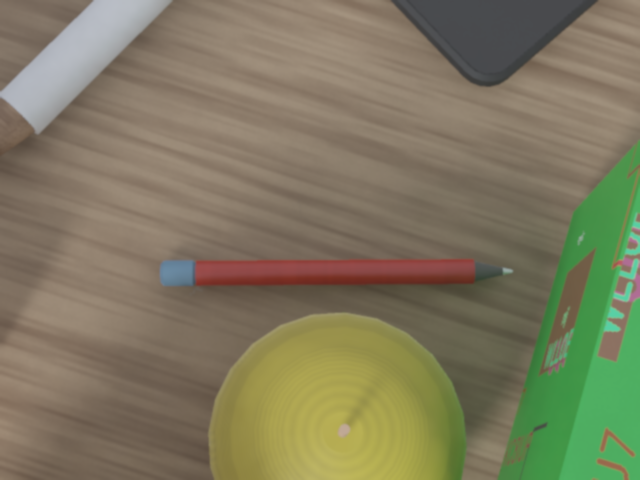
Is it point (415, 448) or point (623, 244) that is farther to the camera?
point (415, 448)

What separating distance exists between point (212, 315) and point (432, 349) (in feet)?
0.22

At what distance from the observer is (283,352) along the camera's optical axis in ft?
1.12

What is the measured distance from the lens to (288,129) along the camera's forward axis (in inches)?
16.22

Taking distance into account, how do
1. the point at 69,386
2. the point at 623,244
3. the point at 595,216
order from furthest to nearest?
the point at 69,386, the point at 595,216, the point at 623,244

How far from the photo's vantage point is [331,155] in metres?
0.41

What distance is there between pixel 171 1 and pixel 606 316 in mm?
183

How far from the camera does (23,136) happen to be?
1.309 ft

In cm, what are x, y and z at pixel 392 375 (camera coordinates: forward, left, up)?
(33.6, -1.9, -3.5)

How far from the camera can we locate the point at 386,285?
0.40 metres

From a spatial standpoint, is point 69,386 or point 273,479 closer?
point 273,479

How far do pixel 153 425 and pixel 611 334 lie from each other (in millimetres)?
150

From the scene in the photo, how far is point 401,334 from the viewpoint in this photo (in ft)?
1.16

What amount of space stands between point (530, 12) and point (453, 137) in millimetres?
47

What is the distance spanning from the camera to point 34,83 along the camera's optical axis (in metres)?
0.40

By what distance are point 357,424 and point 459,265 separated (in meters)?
0.09

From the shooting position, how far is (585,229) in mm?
373

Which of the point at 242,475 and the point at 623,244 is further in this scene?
the point at 242,475

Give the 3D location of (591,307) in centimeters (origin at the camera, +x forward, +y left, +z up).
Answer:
(32.6, -6.8, -1.7)

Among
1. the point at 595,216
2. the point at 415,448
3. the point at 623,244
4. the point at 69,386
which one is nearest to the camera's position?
the point at 623,244

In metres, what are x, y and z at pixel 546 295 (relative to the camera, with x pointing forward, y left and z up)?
(0.403, -0.070, -0.017)

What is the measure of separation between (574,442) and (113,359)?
0.506 ft

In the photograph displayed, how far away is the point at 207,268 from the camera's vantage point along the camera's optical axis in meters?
0.39
